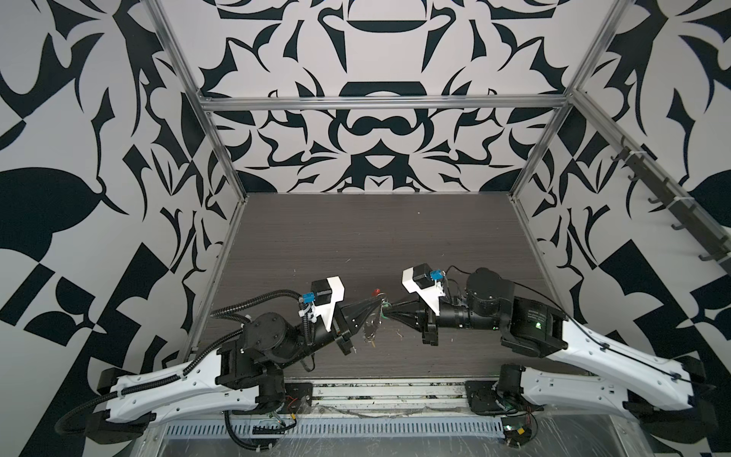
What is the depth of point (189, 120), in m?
0.96
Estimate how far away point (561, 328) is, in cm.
45.1
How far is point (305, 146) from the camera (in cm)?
109.9
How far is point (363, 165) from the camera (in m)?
1.17
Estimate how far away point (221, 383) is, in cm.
46.3
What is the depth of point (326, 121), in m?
1.02
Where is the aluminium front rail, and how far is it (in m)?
(354, 396), 0.759 m
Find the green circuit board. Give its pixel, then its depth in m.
(516, 431), 0.711 m
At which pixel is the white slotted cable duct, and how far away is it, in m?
(472, 425), 0.716 m
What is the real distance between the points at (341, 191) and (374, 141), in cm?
28.4
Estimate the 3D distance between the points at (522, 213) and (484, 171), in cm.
25.1
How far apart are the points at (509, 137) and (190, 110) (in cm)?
112.1
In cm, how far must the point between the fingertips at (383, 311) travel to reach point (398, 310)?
3.7
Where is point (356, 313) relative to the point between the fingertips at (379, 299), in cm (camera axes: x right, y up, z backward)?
-4.3, -1.7, 3.1
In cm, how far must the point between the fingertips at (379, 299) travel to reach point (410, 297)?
5.8
